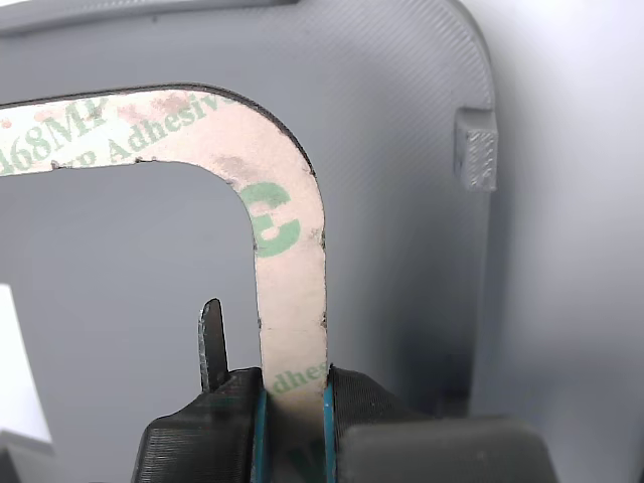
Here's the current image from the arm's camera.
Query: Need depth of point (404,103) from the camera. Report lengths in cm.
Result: I'd say 15.0 cm.
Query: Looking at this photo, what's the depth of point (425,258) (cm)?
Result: 16.5 cm, roughly.
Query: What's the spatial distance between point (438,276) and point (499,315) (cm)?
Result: Somewhere around 6.6 cm.
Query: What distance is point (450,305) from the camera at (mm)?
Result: About 168 mm.
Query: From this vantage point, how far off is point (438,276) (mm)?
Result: The camera is 166 mm from point (438,276).
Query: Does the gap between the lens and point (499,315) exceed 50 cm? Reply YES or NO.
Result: NO
